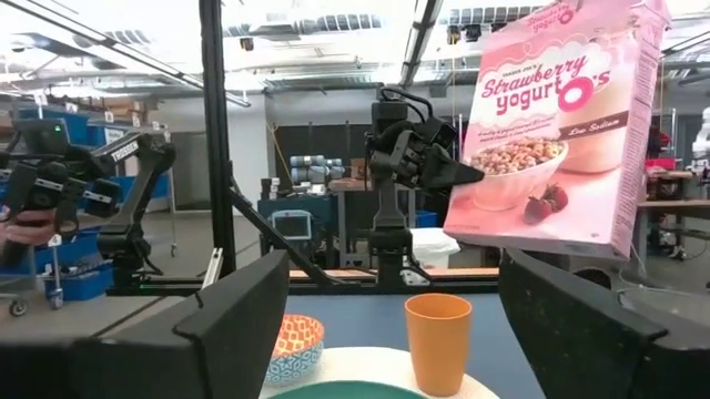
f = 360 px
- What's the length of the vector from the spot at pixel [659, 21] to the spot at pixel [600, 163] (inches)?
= 7.0
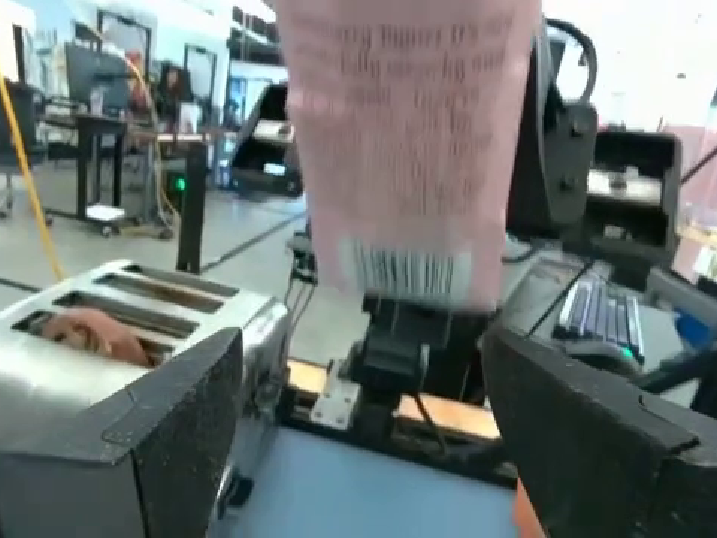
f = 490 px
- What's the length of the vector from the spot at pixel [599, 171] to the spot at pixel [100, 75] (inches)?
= 156.5
